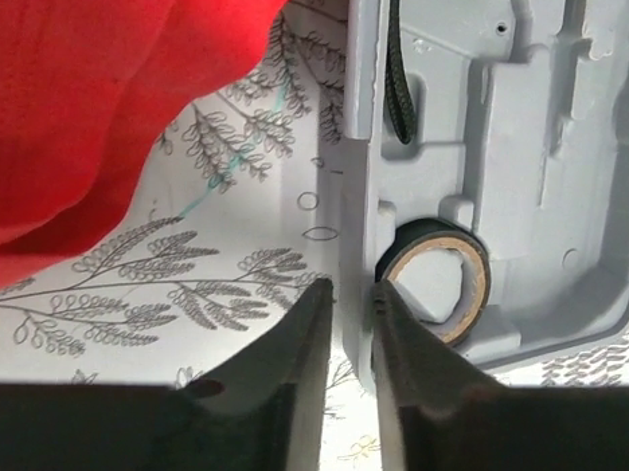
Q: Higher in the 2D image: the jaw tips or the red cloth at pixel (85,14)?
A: the red cloth at pixel (85,14)
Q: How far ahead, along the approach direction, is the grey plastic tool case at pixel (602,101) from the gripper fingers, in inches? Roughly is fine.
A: 3 in
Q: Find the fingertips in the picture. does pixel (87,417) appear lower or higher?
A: lower
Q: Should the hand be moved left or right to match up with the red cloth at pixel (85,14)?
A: left
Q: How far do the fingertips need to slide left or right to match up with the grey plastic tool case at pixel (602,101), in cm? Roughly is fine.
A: right: 9 cm
